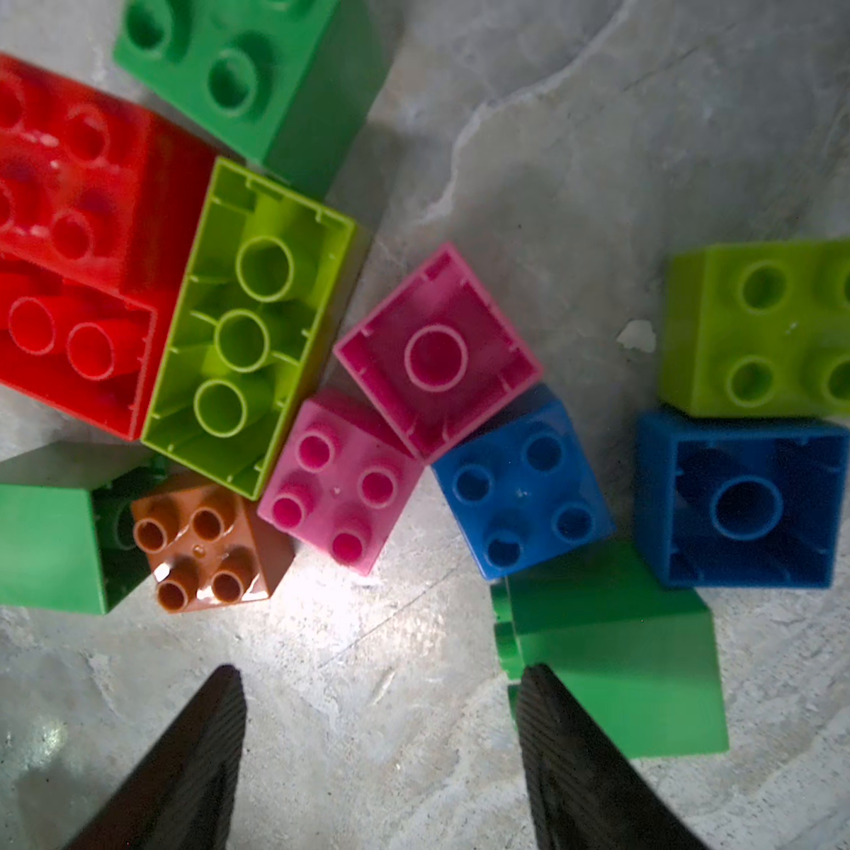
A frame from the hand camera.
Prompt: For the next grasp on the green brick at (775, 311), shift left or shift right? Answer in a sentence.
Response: Aligning the TCP with the green brick at (775, 311) requires a shift to the right.

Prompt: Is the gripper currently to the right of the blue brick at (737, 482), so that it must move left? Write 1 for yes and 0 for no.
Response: 0

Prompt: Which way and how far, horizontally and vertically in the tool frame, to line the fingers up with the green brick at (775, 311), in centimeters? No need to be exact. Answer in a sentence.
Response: The in-plane displacement from the gripper axis to the green brick at (775, 311) amounts to 8 cm right and 6 cm up.

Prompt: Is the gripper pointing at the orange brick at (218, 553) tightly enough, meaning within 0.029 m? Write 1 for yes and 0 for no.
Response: 0

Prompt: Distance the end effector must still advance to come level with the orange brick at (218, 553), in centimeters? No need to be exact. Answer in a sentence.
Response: To be level with the orange brick at (218, 553), the gripper must still advance 3 cm.

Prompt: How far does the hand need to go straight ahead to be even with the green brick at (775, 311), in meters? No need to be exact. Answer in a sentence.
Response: The gripper's remaining advance to be level with the green brick at (775, 311) is 0.03 m.

